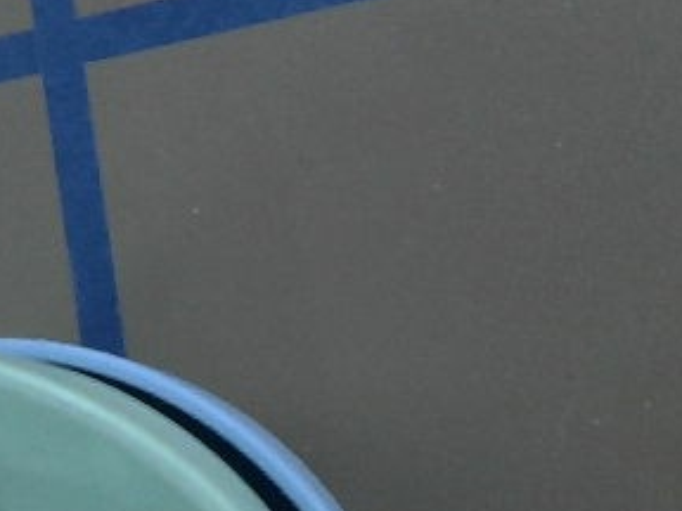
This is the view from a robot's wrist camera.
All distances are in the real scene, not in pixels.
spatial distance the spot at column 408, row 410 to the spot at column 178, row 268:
2.2 in
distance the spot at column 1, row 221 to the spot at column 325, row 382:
3.1 in
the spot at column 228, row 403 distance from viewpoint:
8.8 in
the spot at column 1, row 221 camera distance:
9.2 in
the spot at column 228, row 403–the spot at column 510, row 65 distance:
3.5 in
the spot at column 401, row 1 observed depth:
8.5 in
